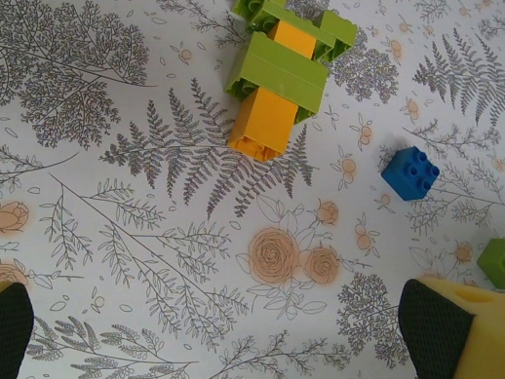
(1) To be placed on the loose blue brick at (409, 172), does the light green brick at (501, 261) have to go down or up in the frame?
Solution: Up.
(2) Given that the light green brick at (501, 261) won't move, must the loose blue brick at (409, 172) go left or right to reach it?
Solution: Right.
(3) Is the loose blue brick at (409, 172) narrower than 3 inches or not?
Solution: Yes.
